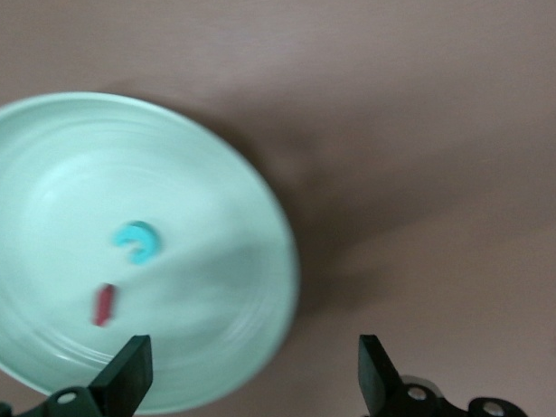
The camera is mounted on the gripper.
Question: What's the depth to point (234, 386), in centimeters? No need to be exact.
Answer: 22 centimeters

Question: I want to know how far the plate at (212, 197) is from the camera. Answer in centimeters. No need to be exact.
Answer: 20 centimeters

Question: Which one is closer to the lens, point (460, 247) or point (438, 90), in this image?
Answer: Point (438, 90)

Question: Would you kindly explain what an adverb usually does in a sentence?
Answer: An adverb usually modifies a verb, an adjective or another adverb.

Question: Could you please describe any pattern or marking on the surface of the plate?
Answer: The plate is mostly plain, with faint circular rings on its surface.

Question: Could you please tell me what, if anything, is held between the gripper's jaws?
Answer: Nothing, the jaws are open

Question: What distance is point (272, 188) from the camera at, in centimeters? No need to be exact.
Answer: 20 centimeters

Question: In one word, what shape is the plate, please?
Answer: Round

